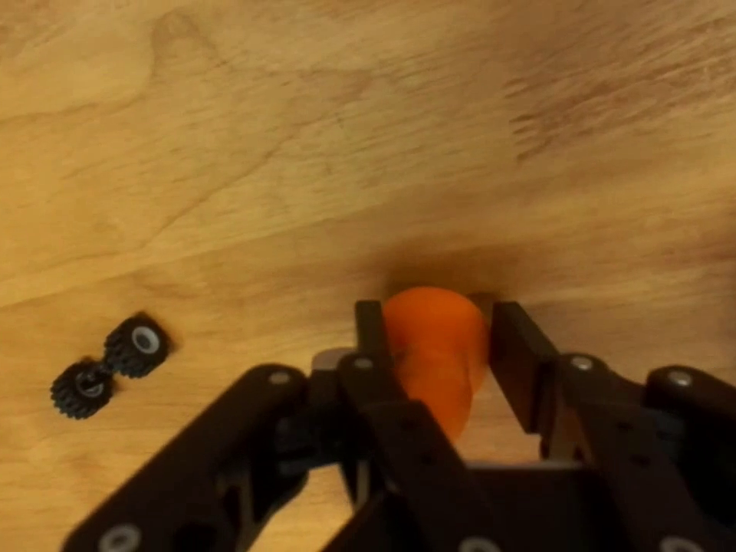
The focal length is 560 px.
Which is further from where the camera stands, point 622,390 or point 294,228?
point 294,228

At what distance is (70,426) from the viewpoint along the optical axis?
24.6cm

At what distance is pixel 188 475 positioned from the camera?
8.9 cm

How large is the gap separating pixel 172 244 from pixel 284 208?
4.5 cm

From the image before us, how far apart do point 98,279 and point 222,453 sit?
0.459ft

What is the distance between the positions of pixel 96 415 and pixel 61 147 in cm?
11.9

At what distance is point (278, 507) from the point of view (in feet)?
0.38

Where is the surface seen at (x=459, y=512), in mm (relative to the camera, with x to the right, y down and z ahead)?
(12, 31, 75)

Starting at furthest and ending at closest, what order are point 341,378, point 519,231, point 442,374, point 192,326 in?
point 192,326 > point 519,231 > point 442,374 > point 341,378

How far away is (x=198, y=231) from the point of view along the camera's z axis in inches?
7.51

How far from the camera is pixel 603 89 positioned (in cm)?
15.2

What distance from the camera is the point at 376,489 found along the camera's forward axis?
3.63 inches

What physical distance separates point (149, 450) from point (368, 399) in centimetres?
17.3

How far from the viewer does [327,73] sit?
0.529 ft

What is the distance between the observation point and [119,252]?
0.20 m

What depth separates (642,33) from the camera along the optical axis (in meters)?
0.14

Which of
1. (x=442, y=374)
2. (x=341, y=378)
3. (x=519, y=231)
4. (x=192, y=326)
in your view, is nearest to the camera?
(x=341, y=378)

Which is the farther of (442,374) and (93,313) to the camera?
(93,313)

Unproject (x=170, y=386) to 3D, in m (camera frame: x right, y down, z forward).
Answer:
(-0.080, 0.045, 0.225)

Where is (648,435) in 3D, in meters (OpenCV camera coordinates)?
(0.047, 0.027, 0.098)

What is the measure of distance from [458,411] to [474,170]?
0.07 metres

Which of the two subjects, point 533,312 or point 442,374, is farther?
point 533,312

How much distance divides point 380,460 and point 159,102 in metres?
0.14
